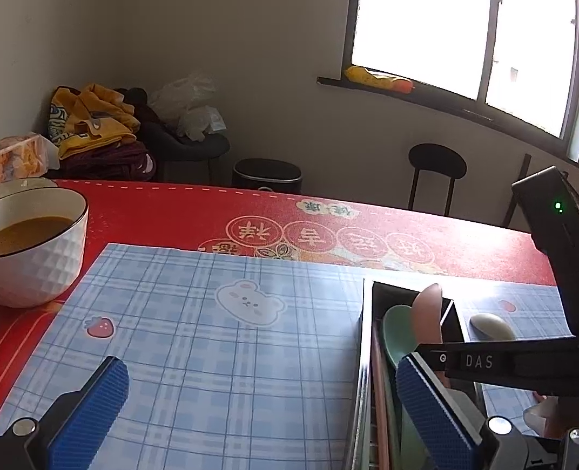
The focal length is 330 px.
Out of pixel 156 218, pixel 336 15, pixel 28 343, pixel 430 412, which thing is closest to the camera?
pixel 430 412

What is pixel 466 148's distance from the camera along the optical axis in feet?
4.076

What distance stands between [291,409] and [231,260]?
188 millimetres

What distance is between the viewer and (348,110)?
116.6cm

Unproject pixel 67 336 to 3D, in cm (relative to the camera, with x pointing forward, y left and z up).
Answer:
(22.0, 18.2, -8.2)

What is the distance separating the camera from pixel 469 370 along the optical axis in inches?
4.91

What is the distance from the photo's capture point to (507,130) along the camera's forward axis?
121.1 centimetres

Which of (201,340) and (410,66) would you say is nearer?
(201,340)

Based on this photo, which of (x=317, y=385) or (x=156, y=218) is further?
(x=156, y=218)

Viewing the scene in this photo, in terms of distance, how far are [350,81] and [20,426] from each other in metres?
1.265

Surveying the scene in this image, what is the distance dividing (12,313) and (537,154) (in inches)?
73.11

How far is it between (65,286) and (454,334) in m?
0.353

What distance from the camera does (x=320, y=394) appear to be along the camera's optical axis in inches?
8.69

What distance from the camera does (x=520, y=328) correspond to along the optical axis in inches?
12.40

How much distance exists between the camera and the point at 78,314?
9.63 inches

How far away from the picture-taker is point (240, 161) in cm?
116.4

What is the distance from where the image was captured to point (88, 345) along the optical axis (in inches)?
8.63

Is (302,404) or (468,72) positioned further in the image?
(468,72)

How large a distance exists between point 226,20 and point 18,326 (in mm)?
1148

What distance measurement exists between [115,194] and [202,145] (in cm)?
51.5

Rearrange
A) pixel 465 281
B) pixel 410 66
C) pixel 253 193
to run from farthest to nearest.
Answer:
pixel 410 66 > pixel 253 193 > pixel 465 281

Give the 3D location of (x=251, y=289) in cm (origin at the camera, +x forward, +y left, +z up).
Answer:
(31.8, 3.7, -5.3)

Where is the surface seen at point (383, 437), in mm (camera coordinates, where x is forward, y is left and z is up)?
(182, -64, -130)
